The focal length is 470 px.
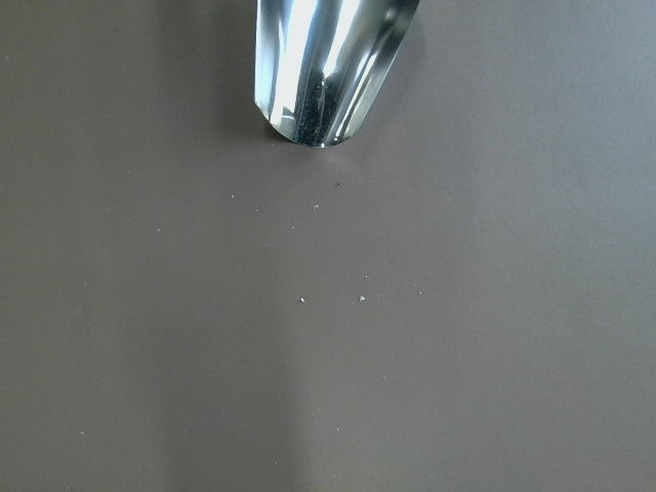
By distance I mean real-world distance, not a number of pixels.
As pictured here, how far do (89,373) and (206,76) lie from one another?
21.6 centimetres

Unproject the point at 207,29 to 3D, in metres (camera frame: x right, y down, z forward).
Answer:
(-0.082, -0.146, 0.320)

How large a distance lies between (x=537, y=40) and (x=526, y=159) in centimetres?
8.0

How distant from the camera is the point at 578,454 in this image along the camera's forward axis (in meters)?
0.312

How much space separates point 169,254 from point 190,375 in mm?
82

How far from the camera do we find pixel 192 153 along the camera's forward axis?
320 millimetres

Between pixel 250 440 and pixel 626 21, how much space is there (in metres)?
0.376

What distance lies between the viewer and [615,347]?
0.312 m

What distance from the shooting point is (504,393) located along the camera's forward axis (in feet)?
1.027

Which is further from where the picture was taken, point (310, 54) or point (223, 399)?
point (223, 399)

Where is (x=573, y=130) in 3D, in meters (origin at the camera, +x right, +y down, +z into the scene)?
(0.162, -0.075, 0.314)

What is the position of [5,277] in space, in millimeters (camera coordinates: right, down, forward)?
(-220, 22, 321)

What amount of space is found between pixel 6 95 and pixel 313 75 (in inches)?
8.35

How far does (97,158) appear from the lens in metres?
0.321

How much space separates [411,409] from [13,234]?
0.963 feet

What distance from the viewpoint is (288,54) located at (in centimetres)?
29.6

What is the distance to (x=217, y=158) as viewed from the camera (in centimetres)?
31.9

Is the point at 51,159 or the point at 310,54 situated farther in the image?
the point at 51,159

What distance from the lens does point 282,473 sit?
1.037ft

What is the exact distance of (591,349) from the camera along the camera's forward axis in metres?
0.312

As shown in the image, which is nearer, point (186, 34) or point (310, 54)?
point (310, 54)
